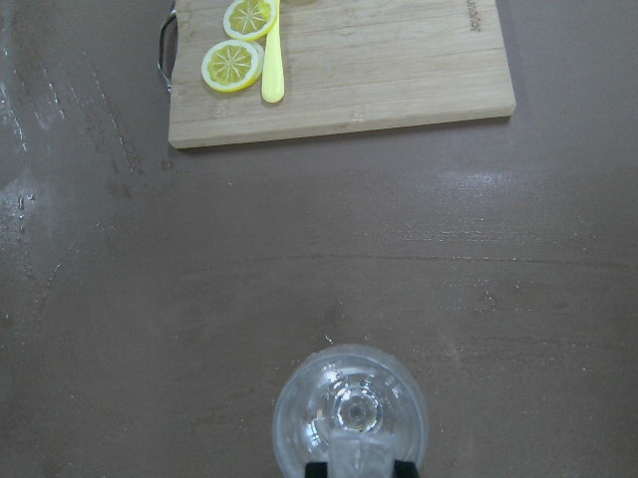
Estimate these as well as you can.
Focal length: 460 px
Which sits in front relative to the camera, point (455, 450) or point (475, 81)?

point (455, 450)

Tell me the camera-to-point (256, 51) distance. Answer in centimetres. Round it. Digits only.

45

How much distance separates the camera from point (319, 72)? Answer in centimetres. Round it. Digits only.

45

